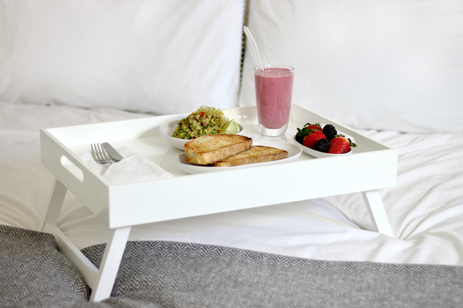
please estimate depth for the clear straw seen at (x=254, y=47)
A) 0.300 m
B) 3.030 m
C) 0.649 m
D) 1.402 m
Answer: D
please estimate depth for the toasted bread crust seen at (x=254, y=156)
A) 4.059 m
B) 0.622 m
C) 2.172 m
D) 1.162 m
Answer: D
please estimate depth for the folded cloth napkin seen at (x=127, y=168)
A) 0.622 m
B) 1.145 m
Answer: B
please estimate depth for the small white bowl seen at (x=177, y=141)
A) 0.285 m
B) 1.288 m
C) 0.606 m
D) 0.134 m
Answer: B
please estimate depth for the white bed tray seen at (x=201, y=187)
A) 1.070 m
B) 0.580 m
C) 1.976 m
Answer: A
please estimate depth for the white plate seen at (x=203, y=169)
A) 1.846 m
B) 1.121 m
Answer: B
